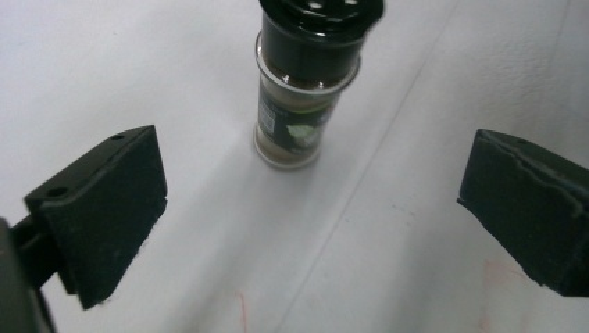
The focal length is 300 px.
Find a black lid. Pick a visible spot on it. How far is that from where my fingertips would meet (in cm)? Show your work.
Where the fingertips would meet: at (307, 153), depth ≈ 10.8 cm
Black lid: at (313, 29), depth ≈ 9.3 cm
Ahead = object depth − fingertip depth = 9.3 − 10.8 = -1.5 cm
Right of the fingertips ≈ 0.1 cm
Down from the fingertips ≈ -3.8 cm
Total distance = √(ahead² + right² + down²) = √((-1.5)² + 0.1² + (-3.8)²) = 4.1 cm
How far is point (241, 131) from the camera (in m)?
0.188
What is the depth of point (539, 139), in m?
0.217
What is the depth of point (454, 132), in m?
0.210
